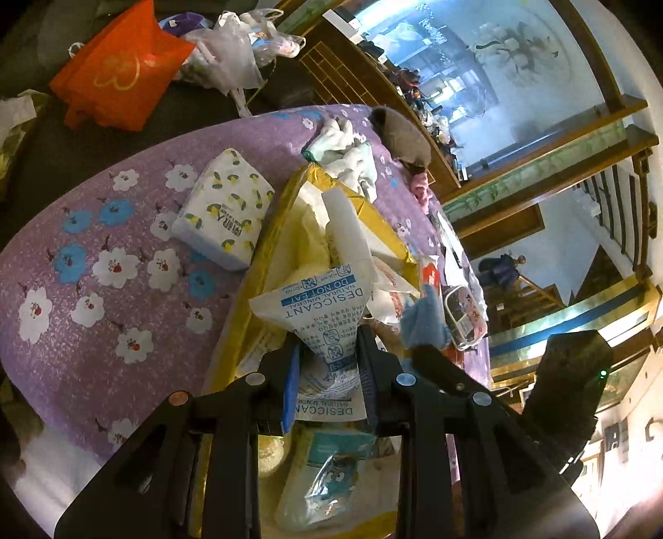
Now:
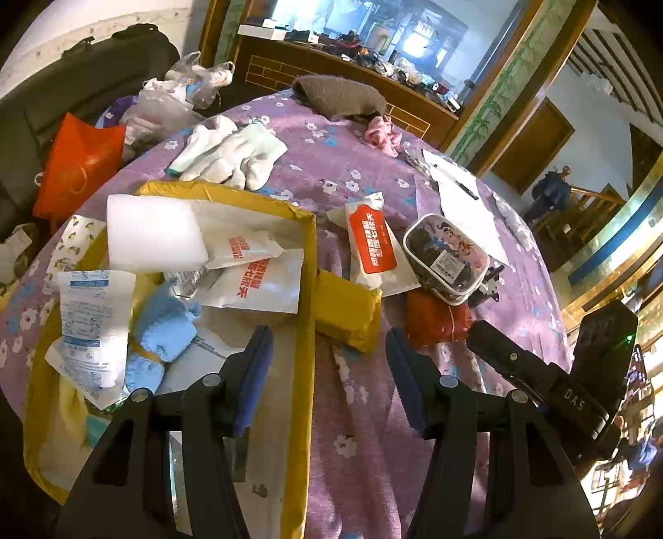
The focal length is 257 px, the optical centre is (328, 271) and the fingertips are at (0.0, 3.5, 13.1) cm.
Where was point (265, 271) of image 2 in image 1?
[402, 302]
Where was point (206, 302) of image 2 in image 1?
[378, 318]
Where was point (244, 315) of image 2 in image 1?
[391, 336]
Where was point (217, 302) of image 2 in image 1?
[384, 319]
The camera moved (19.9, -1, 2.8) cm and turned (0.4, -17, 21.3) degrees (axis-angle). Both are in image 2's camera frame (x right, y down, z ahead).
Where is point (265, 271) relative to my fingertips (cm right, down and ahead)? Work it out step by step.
In image 1: (402, 302)
Lens distortion: small
Without the rotation = (402, 302) rotated by (-0.4, 17, -21.3) degrees = (502, 260)
Parallax in x = 502 - 265 = 237 px
Pixels from centre = 502 - 328 = 174 px
Depth = (focal length × move right - pixels from centre × move ahead) / parallax = (257 × 19.9 - 174 × 2.8) / 237 = (5114.3 - 487.2) / 237 = 4627.1 / 237 = 19.5 cm
Right of the camera = (x - centre x) × depth / focal length = (265 - 328) × 19.5 / 257 = -4.8 cm
Down from the camera = (y - centre y) × depth / focal length = (271 - 271) × 19.5 / 257 = 0.0 cm
From the fingertips = (right, down, depth) - fingertips = (-4.8, 0.0, 19.5) - (0.0, 3.5, 13.1) = (-4.8, -3.5, 6.4) cm
If I closed now, would that point be between the fingertips? no
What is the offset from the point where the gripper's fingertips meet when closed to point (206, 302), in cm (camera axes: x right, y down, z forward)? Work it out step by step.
In image 1: (378, 318)
Lens distortion: small
Without the rotation = (378, 318) rotated by (-0.4, 17, -21.3) degrees = (480, 286)
Parallax in x = 480 - 206 = 274 px
Pixels from centre = 480 - 328 = 152 px
Depth = (focal length × move right - pixels from centre × move ahead) / parallax = (257 × 19.9 - 152 × 2.8) / 274 = (5114.3 - 425.6) / 274 = 4688.7 / 274 = 17.1 cm
Right of the camera ≈ -8.9 cm
Down from the camera ≈ 2.3 cm
From the fingertips = (right, down, depth) - fingertips = (-8.9, 2.3, 17.1) - (0.0, 3.5, 13.1) = (-8.9, -1.2, 4.0) cm
If I closed now, would that point be between the fingertips? no
